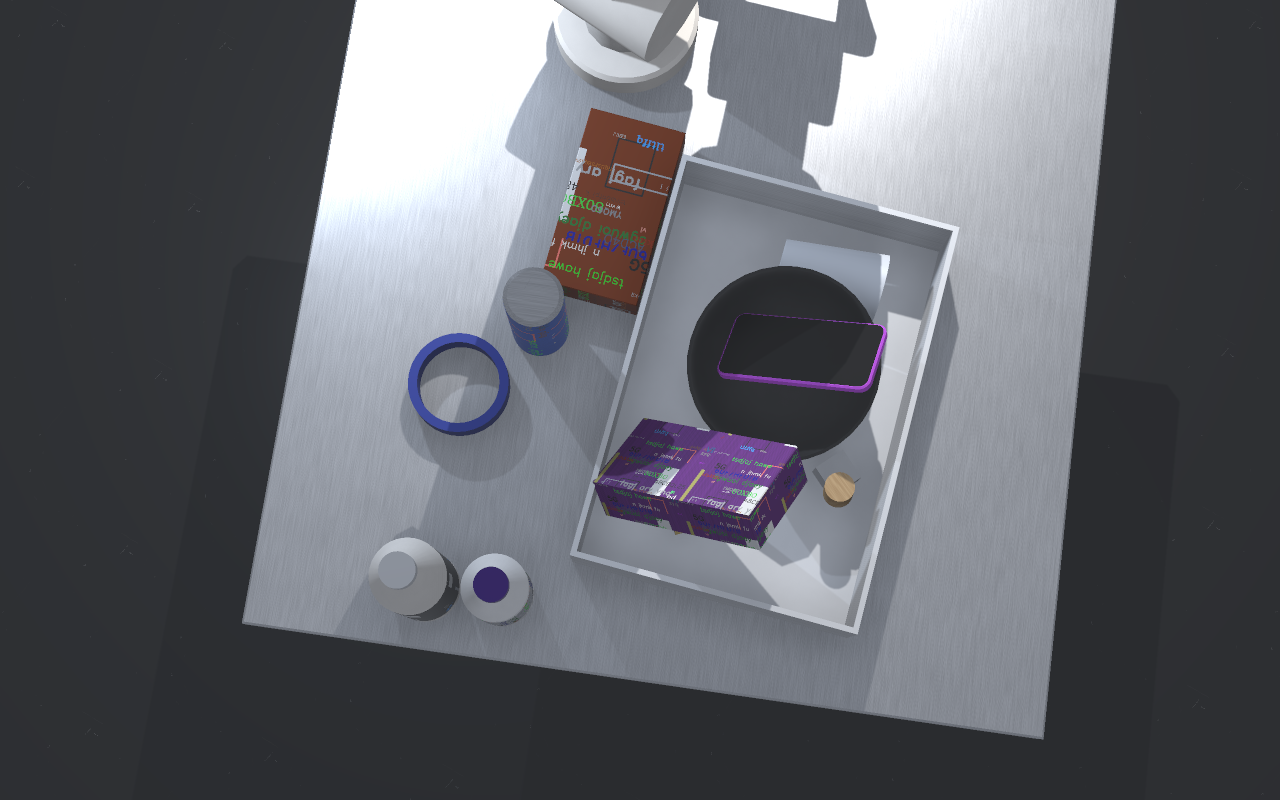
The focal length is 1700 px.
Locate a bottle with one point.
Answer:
(414, 580)

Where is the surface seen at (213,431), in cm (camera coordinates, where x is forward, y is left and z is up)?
(239.6, 60.0, -4.4)

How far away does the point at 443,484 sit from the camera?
5.174 feet

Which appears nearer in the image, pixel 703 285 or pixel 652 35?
pixel 652 35

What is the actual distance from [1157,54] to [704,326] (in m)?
1.270

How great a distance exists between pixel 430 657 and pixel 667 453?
0.948m

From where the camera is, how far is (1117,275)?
96.21 inches

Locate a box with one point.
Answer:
[614,210]

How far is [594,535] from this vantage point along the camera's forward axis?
1.567m

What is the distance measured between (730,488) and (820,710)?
0.973 meters

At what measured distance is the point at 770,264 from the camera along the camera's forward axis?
1613 mm

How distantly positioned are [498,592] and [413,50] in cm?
55.6

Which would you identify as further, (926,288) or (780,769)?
(780,769)

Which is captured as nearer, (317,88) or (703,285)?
(703,285)

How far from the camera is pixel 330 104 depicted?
2.482m

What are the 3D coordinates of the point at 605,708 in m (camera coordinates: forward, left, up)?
(2.332, 0.047, -0.422)

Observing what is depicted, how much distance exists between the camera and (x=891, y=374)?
1.595 m

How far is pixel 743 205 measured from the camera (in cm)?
162.3

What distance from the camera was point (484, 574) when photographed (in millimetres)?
1434
